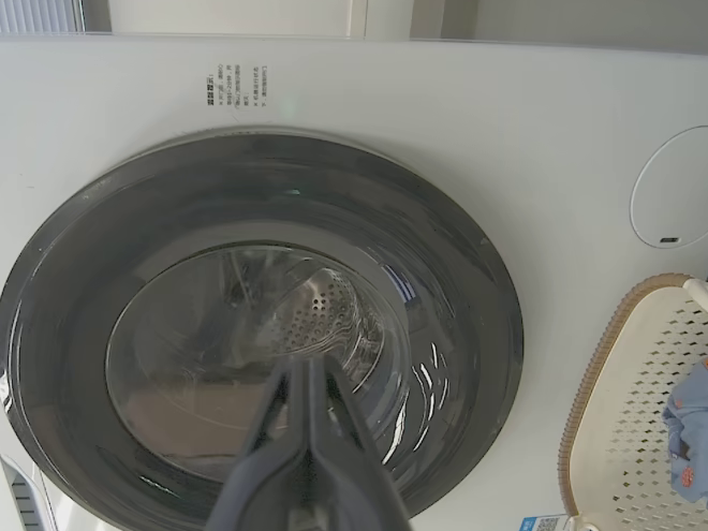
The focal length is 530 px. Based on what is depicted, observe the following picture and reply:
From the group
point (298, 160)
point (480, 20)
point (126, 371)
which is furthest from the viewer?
point (480, 20)

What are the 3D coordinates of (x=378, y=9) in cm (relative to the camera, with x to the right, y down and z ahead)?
(5.1, -57.4, 122.0)

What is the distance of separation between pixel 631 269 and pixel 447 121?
0.759 ft

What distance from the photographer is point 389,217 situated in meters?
0.40

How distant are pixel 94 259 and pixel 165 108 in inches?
4.90

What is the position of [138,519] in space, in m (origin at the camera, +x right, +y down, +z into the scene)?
(-0.223, 0.265, 0.521)

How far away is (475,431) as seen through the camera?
0.52 metres

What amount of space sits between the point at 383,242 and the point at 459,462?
0.26 metres

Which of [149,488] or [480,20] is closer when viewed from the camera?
[149,488]

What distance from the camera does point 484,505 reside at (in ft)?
2.02

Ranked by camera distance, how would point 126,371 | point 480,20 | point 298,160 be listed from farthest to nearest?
point 480,20, point 126,371, point 298,160

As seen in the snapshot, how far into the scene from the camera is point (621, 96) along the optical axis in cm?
44.2

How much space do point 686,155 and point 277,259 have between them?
0.36m

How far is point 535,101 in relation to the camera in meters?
0.43

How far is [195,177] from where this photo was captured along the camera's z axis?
1.181ft

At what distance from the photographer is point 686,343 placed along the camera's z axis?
50.1cm

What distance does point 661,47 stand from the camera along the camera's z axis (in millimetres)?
622

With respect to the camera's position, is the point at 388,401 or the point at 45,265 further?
the point at 388,401

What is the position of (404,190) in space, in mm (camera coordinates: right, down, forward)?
(35, -53, 389)

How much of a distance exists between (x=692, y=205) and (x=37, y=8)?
1238mm

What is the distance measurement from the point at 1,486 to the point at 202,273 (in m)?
0.34

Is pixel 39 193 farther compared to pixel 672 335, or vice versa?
pixel 672 335

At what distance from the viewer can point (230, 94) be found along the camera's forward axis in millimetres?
385
